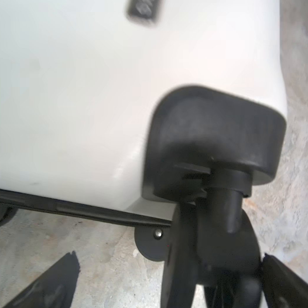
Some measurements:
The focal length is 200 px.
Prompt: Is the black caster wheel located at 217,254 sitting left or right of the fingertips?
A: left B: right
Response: B

